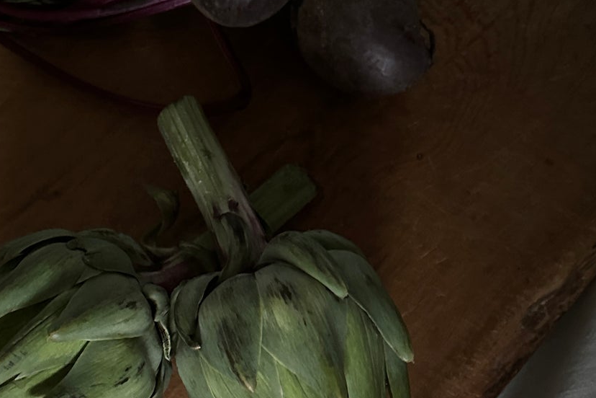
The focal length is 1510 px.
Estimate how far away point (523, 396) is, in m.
0.706
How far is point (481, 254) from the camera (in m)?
0.665
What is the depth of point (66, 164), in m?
0.689
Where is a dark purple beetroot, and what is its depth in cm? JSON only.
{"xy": [362, 24], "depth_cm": 62.8}
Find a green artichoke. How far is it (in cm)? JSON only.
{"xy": [281, 331], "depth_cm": 56.5}
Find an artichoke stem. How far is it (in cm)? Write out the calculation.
Pixel: (212, 184)
Edges: (175, 103), (253, 267)
Size in pixels = √((253 - 175)² + (267 - 103)²) = 182 px
Real size ≈ 7.4 cm
Depth = focal length · real size / size in pixels = 1510 · 7.4 / 182 = 61.4 cm
